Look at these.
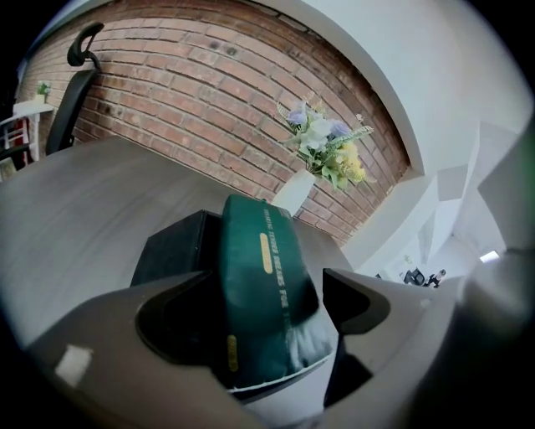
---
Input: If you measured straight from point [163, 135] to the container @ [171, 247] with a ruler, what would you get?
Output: About 18.6 inches.
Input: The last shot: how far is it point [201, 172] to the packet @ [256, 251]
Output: Somewhere around 18.0 inches.
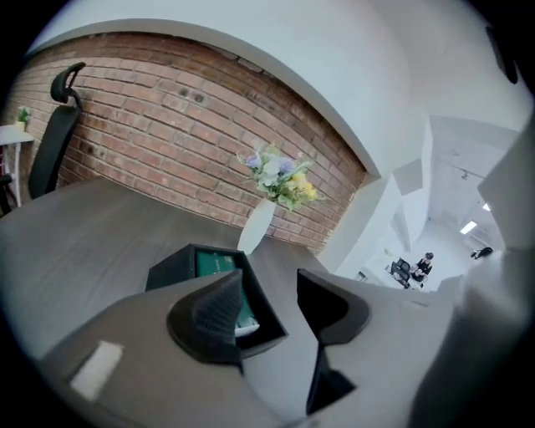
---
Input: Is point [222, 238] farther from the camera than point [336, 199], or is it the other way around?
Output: My answer is point [336, 199].
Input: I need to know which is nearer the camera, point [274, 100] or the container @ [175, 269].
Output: the container @ [175, 269]
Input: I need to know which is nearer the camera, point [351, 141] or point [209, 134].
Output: Point [209, 134] is nearer the lens.
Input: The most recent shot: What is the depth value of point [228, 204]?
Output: Somewhere near 21.6 inches.
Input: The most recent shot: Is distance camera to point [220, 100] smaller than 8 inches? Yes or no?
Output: no
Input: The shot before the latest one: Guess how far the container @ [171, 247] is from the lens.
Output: Estimated at 4.9 inches.
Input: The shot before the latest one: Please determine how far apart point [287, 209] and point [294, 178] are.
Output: It's about 3.3 inches.
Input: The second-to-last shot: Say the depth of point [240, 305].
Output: The depth is 2.9 inches.
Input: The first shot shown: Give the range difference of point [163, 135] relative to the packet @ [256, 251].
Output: It's 9.3 inches deeper.
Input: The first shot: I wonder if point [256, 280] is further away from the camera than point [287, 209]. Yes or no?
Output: no
